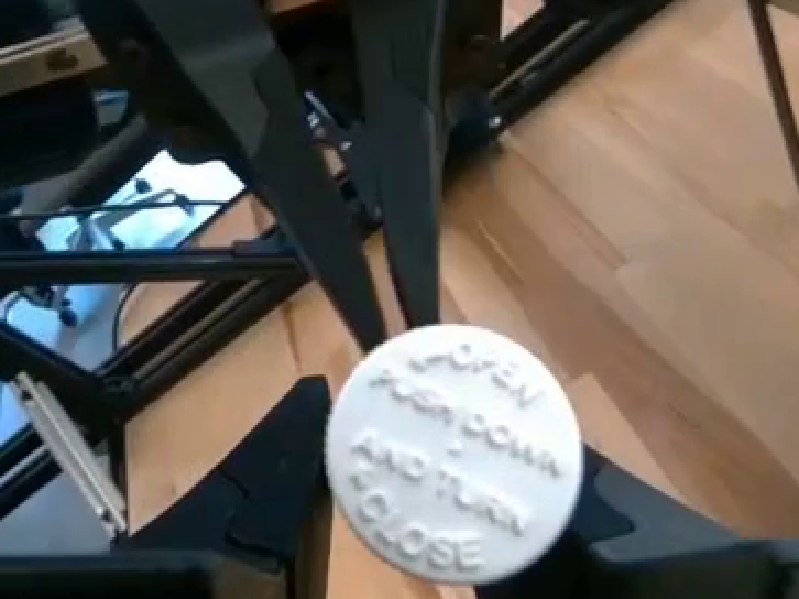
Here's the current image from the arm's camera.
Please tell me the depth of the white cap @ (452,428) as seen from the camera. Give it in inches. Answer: around 2.6 inches
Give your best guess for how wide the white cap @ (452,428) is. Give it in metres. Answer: around 0.023 metres
